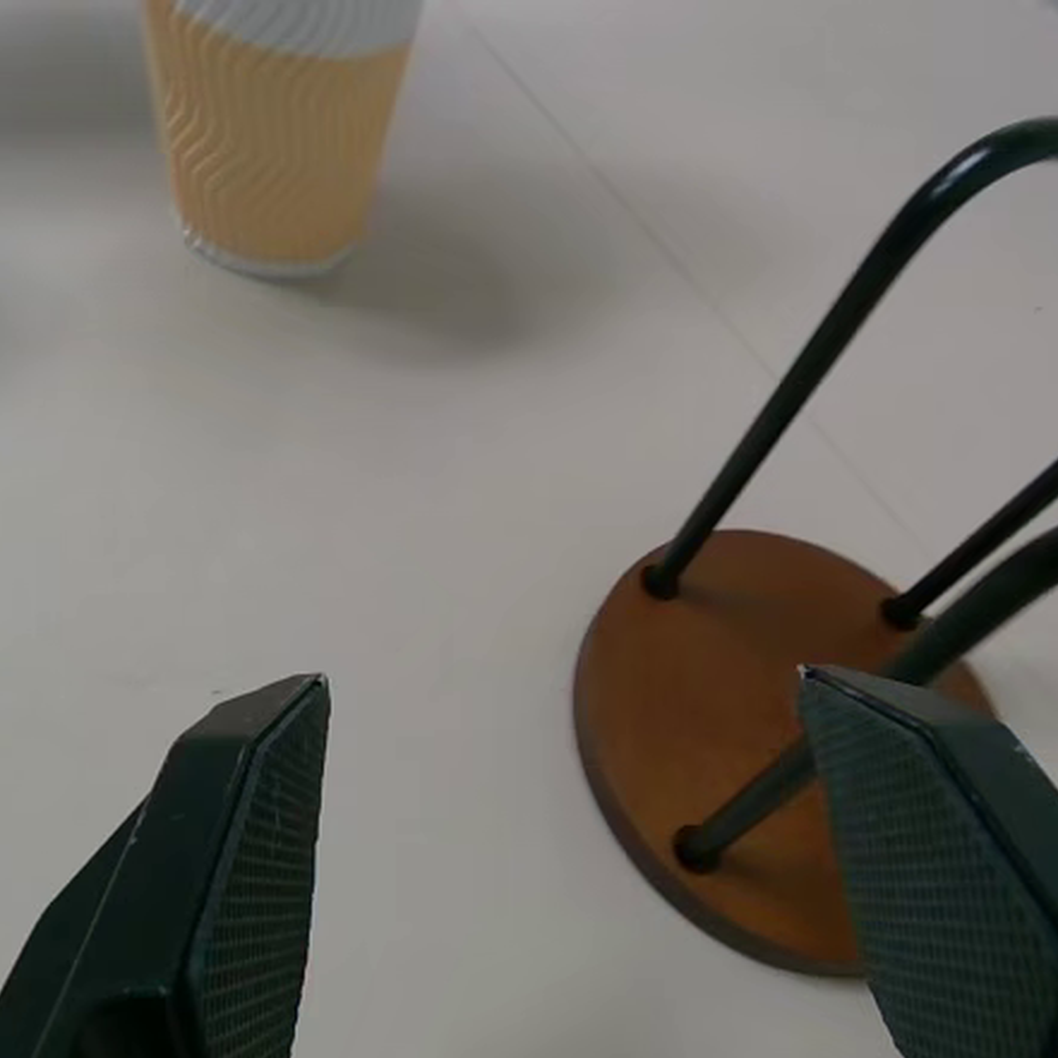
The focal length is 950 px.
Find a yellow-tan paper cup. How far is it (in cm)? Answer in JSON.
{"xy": [277, 89], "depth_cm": 20.8}
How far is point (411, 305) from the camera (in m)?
0.272
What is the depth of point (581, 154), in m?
0.337
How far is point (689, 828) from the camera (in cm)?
18.7
